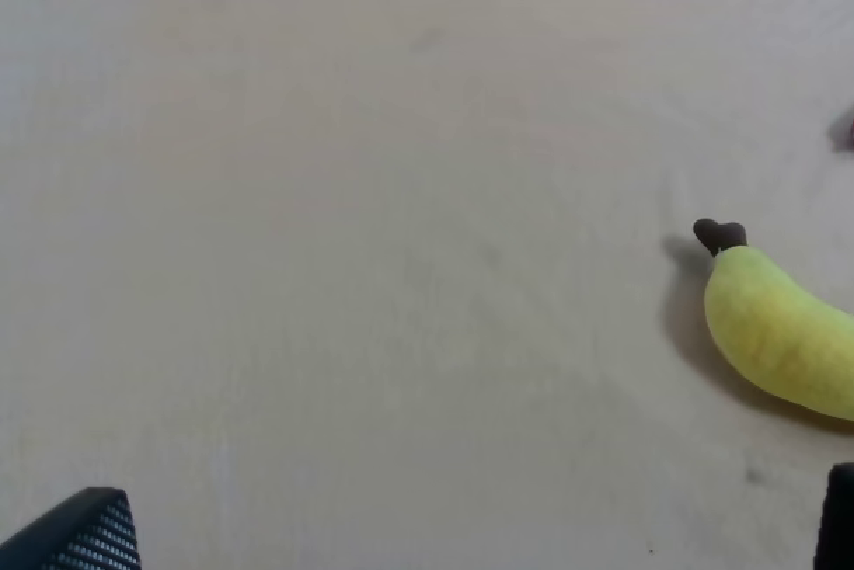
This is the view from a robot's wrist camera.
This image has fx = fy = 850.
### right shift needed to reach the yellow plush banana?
Yes

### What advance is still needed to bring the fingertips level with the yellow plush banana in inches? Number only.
10

